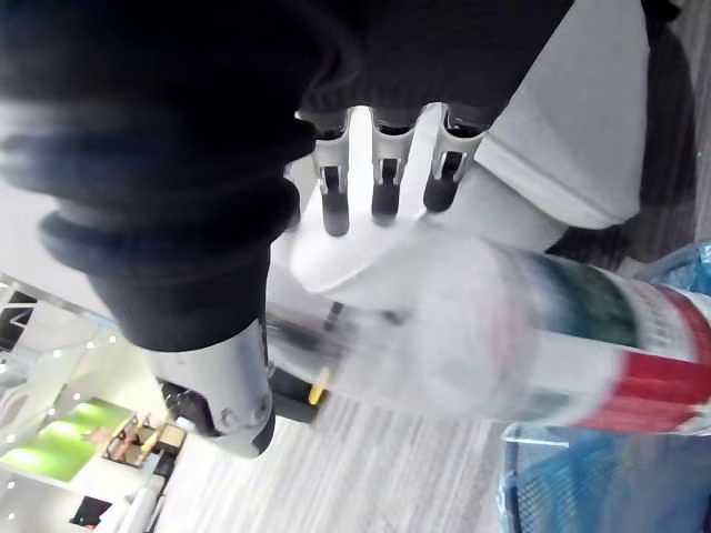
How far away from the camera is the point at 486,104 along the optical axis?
0.070m

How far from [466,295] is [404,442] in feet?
2.404

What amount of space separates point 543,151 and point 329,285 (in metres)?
0.300

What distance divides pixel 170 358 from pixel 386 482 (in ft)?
2.541

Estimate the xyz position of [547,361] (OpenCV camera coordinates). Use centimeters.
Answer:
(4.4, 1.8, 7.3)

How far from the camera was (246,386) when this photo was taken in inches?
2.80

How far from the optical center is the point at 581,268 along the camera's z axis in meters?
0.090

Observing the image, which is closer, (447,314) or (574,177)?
(447,314)

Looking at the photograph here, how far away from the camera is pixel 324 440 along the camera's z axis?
1059mm

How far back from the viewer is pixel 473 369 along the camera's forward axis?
0.072 metres

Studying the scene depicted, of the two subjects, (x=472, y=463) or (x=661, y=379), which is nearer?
(x=661, y=379)

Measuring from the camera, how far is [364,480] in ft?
2.552

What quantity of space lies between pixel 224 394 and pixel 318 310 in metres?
0.033

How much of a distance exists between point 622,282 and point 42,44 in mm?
122

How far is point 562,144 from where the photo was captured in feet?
1.005

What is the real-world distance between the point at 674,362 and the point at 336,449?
101.4 cm

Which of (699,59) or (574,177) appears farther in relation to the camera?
(699,59)

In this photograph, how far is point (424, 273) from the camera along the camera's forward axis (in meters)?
0.081

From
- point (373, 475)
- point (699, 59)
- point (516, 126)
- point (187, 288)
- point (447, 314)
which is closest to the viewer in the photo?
point (187, 288)

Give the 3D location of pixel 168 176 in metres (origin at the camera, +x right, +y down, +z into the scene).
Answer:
(-0.023, -0.013, 0.043)

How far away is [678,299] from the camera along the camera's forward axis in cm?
9.4

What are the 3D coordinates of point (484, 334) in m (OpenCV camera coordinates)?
(0.030, 0.013, 0.072)

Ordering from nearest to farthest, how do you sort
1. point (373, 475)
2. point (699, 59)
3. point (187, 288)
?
point (187, 288) < point (699, 59) < point (373, 475)
